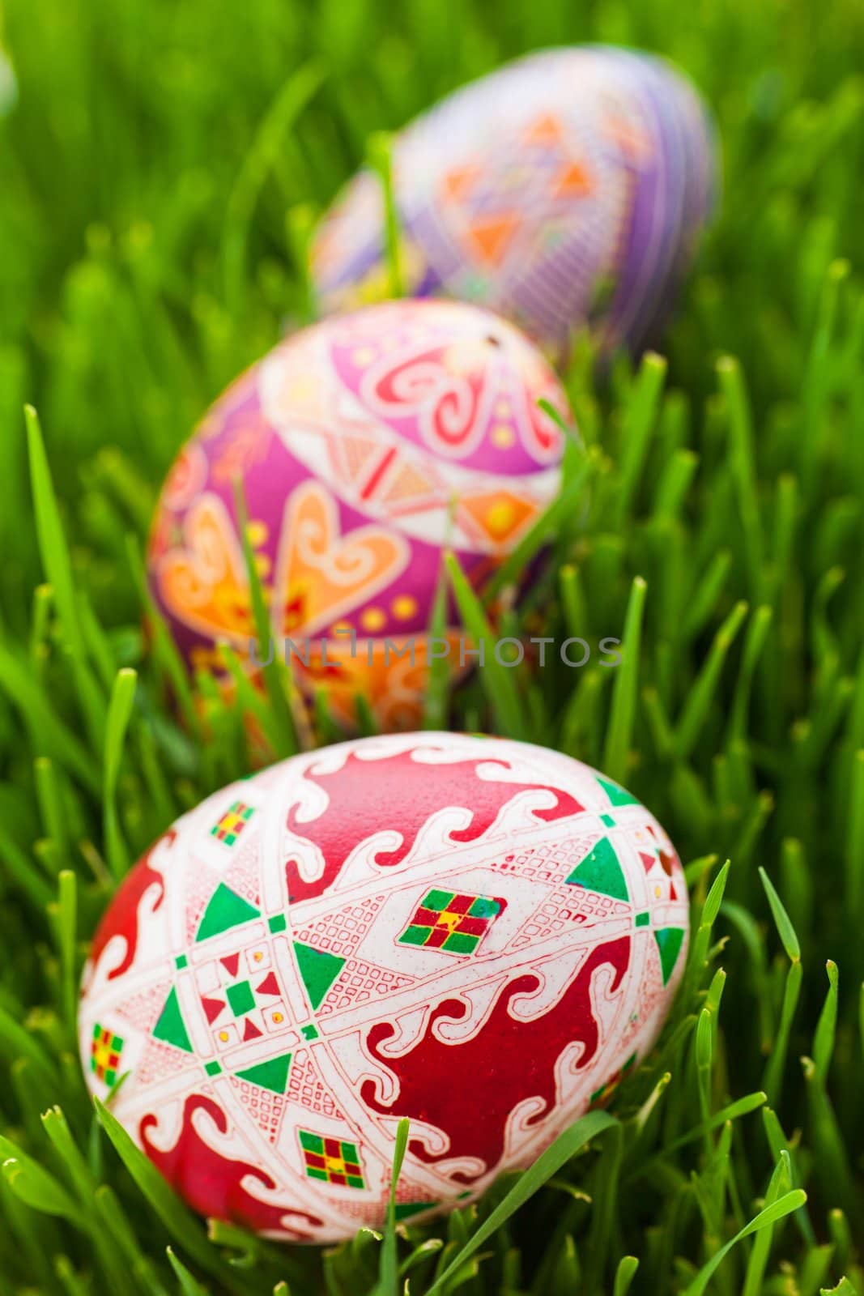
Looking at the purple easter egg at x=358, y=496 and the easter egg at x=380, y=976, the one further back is the purple easter egg.
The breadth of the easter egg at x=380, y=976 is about 0.043 m.
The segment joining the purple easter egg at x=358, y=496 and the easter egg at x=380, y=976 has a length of 0.058 m.
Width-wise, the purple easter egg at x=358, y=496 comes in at 0.039 m.
